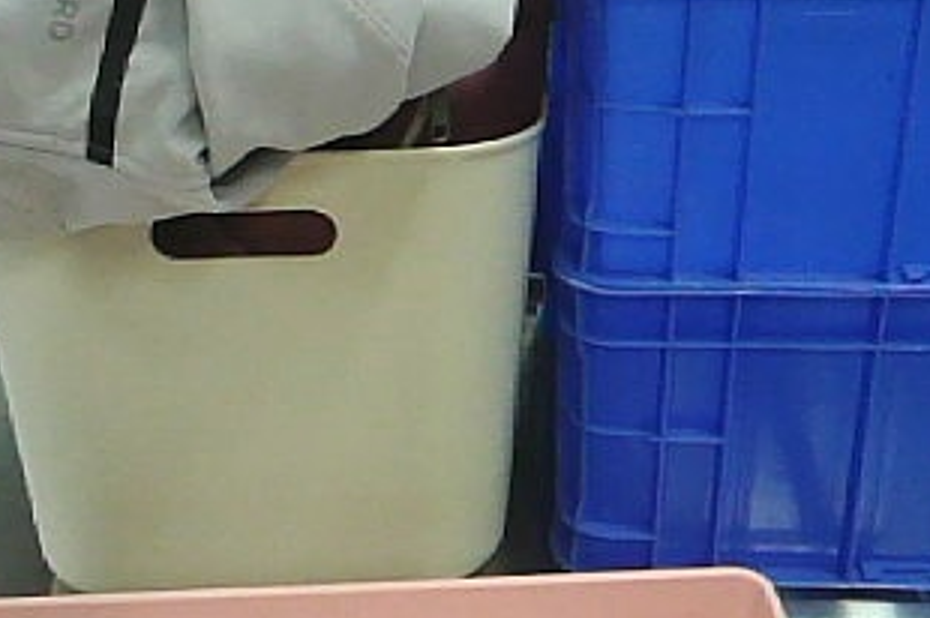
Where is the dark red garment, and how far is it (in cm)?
(508, 100), 64.1 cm
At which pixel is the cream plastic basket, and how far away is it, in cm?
(352, 415), 66.3 cm
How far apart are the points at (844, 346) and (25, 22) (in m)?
0.37
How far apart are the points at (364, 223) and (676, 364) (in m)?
0.16
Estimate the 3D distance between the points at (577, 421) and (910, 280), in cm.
16.6
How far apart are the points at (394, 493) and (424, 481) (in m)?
0.01
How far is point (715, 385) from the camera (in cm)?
67.4
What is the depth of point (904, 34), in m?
0.60
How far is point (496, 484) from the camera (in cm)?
70.1
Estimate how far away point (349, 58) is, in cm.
51.7
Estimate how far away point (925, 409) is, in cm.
67.9
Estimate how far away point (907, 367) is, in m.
0.67
